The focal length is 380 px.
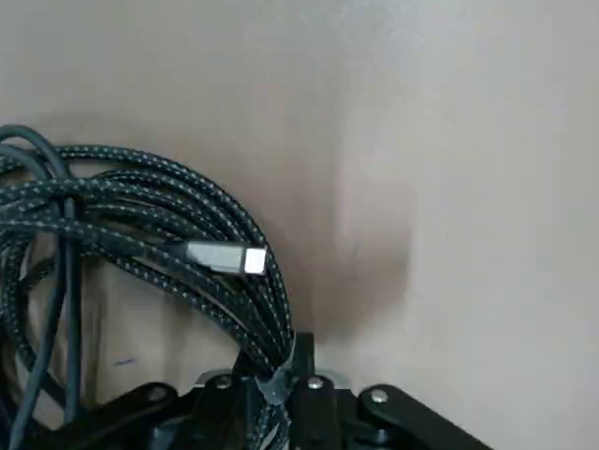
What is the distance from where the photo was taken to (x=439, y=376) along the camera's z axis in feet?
0.498

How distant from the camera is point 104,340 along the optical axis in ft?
0.508

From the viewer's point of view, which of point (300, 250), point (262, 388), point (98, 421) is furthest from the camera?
point (300, 250)

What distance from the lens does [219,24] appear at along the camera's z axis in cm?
13.1

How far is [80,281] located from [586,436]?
0.696 ft

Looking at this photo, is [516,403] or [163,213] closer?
[163,213]

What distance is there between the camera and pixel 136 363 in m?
0.155

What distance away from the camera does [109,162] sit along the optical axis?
14.0 cm

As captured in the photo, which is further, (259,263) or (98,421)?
(259,263)

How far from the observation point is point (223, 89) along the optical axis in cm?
13.5

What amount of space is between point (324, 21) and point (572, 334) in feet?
0.493

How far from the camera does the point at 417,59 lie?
13.1cm

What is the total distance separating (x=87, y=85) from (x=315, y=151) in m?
0.085

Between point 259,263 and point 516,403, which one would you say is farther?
point 516,403

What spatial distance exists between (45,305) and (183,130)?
9.1 cm

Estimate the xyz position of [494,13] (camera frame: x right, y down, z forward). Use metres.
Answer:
(0.066, -0.071, 0.128)

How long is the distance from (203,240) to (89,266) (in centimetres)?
5.8

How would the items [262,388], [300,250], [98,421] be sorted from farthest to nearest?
[300,250], [262,388], [98,421]

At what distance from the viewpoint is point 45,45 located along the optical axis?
0.440 ft

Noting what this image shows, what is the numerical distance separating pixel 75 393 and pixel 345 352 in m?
0.109

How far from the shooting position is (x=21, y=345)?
150mm

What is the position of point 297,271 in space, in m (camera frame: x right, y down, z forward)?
(-0.001, 0.018, 0.147)

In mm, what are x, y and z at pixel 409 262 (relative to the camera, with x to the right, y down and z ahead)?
(42, 14, 144)
